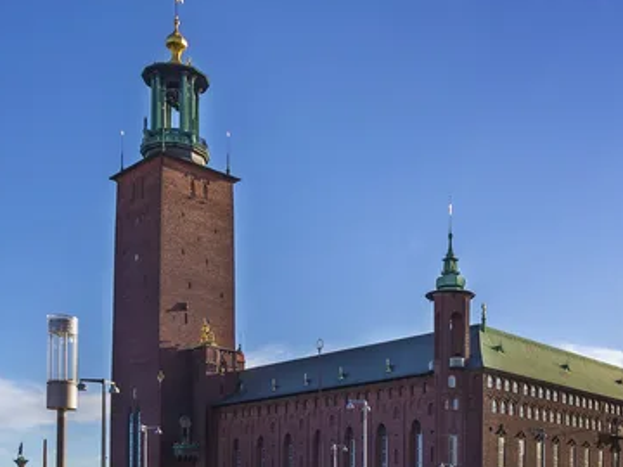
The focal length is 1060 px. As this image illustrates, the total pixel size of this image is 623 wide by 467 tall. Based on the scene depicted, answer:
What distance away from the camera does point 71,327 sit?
2188 centimetres

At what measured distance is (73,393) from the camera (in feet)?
69.8

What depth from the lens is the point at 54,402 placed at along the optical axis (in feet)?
69.3

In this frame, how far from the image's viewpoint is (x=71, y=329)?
71.8ft
